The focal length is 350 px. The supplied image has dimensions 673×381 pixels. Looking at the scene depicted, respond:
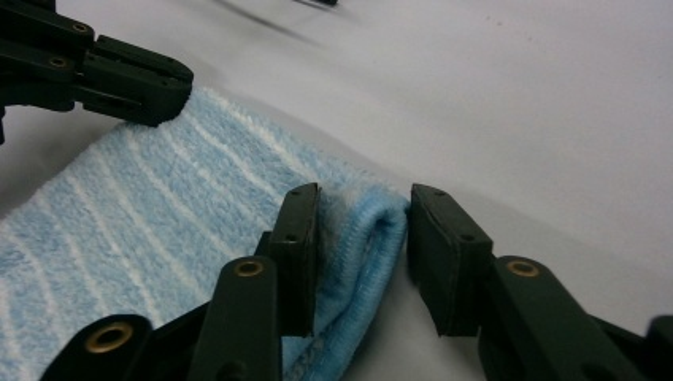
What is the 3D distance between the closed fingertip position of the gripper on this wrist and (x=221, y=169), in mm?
52

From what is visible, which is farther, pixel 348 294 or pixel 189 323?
pixel 348 294

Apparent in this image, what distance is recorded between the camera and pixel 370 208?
0.09m

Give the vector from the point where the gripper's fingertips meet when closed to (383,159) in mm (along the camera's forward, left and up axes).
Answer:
(17, -9, 18)

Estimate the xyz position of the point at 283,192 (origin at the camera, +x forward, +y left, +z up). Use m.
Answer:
(0.107, 0.016, -0.001)

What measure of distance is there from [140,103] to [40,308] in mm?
85

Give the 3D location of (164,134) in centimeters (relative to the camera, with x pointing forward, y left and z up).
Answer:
(14.6, 7.3, 2.4)

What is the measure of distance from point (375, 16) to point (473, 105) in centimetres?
7.4

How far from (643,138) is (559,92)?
0.03 metres

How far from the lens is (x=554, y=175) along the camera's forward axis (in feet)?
0.36

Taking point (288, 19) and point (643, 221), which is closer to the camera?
point (643, 221)

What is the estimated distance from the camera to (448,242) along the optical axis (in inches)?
2.75

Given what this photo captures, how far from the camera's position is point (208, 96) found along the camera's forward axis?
153mm

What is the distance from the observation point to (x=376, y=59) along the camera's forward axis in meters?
0.15

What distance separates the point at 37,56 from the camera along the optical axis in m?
0.12

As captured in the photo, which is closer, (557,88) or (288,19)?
(557,88)

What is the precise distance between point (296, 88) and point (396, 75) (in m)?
0.05

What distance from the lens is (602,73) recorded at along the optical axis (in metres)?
0.12

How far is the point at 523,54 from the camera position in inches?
5.27

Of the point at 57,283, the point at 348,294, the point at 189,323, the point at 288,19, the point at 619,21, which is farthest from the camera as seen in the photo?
the point at 288,19

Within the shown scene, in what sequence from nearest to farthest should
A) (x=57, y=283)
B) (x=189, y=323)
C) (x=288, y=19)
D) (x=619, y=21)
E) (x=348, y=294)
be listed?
(x=189, y=323)
(x=348, y=294)
(x=57, y=283)
(x=619, y=21)
(x=288, y=19)

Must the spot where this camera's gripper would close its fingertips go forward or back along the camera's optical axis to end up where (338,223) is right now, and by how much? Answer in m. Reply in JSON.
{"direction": "back", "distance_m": 0.023}

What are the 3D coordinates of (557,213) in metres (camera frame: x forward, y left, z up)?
(0.104, -0.067, -0.007)

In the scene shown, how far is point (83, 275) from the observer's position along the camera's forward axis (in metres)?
0.11

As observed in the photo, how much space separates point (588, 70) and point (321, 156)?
0.10 meters

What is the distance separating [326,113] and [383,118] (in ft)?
0.08

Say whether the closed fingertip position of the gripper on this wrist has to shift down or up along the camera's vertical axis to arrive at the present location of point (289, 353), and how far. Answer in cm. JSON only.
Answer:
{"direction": "down", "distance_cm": 3.3}
